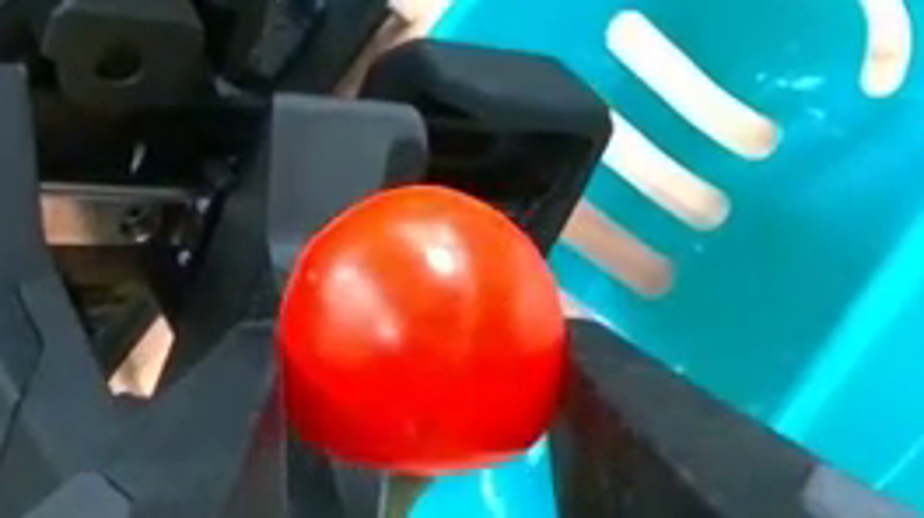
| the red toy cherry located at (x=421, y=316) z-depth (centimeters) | 9.3 |
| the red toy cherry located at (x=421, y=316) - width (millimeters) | 25 |
